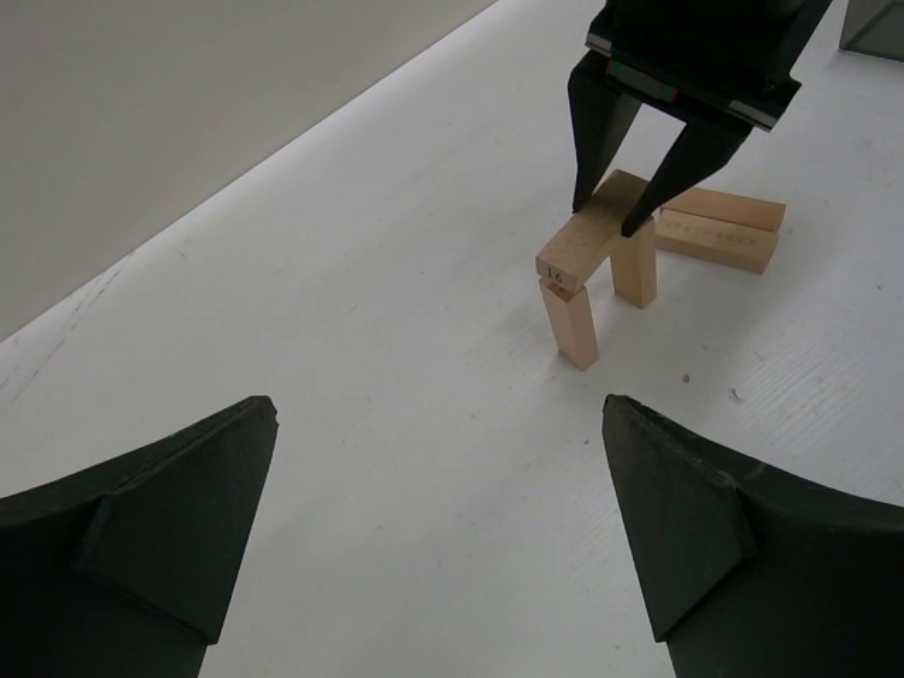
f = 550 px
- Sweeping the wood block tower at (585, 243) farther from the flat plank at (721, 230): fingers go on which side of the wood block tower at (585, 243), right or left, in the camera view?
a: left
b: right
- b
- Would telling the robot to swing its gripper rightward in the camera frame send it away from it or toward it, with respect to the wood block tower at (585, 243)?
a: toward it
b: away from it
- a
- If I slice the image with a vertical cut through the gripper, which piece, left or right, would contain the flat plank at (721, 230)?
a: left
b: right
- b
